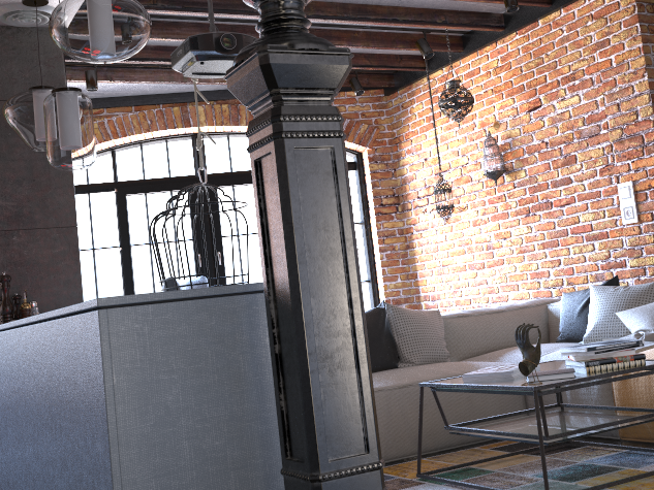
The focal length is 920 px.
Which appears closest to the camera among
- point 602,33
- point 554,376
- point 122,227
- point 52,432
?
point 52,432

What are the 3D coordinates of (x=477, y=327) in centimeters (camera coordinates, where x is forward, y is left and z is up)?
(562, -92, -50)

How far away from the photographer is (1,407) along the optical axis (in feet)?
10.5

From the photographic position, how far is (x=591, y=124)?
19.3 ft

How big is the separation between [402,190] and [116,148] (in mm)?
2492

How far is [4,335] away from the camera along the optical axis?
303 centimetres

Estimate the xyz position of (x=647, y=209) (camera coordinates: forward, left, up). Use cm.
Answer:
(550, -194, 21)

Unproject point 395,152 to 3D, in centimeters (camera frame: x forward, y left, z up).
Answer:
(802, -60, 82)

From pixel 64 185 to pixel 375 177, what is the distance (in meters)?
3.67

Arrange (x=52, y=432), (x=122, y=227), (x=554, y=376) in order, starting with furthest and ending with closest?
(x=122, y=227), (x=554, y=376), (x=52, y=432)

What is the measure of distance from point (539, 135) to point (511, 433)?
3.28m

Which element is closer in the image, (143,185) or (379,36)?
(379,36)

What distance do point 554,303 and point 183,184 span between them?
140 inches

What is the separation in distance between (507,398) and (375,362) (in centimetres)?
73

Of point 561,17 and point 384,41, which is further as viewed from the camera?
point 384,41

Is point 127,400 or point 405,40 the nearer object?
point 127,400

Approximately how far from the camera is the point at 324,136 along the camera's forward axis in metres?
1.76

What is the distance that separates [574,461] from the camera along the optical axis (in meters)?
3.90

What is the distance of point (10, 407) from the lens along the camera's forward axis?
299 centimetres

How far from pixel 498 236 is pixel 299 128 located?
5242mm

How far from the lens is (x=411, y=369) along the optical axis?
487 centimetres

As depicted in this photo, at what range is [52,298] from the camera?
4705mm

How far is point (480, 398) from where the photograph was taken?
4.71 meters
